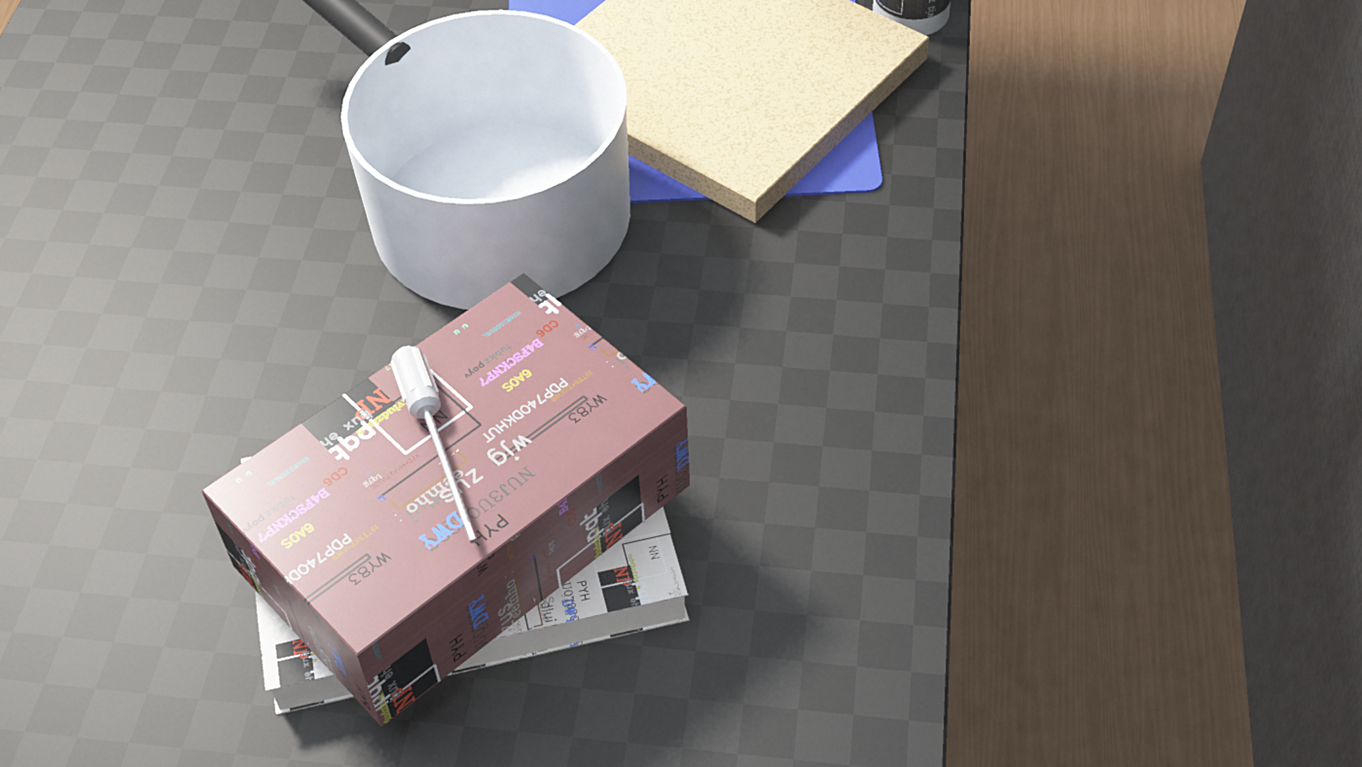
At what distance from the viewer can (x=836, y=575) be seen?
0.93m

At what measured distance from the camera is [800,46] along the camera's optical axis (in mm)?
1169

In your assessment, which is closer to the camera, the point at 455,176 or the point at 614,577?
the point at 614,577

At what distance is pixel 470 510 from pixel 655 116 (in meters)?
0.38

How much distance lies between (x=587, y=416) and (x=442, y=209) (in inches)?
7.05

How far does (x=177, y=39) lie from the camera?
122.8 cm

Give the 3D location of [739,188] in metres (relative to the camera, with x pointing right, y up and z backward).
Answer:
(0.037, 0.123, -1.086)

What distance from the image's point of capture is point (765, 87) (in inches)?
45.06

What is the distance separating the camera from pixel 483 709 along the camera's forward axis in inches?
34.89

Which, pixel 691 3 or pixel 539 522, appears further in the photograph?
pixel 691 3

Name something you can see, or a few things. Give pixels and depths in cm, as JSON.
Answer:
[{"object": "box", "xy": [749, 86], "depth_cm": 114.6}, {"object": "pot", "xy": [486, 141], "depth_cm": 114.3}]

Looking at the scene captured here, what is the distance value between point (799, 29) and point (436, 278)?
32.2cm

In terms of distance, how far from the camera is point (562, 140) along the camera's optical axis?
114.1 centimetres

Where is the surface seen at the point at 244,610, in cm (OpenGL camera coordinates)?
(-23.4, -12.2, -92.8)

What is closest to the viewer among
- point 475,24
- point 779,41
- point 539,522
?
point 539,522

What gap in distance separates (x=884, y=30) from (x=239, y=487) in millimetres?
560

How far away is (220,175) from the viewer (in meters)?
1.14

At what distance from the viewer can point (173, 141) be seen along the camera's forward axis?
1161 mm
